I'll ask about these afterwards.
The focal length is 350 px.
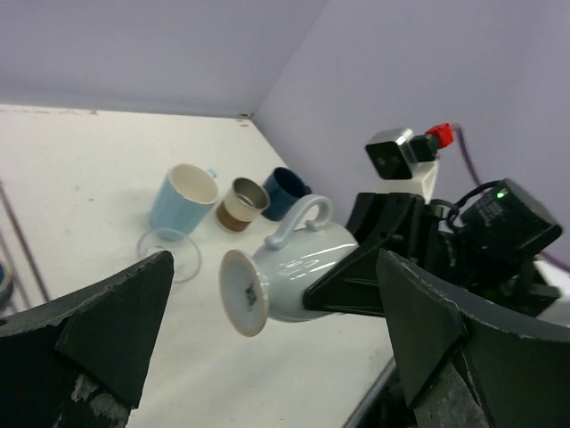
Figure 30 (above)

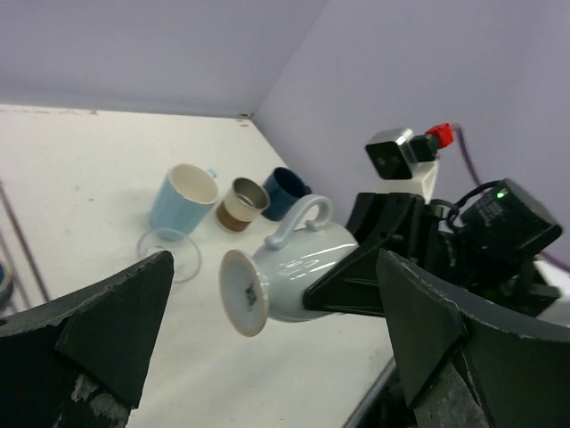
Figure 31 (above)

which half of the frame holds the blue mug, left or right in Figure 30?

Left

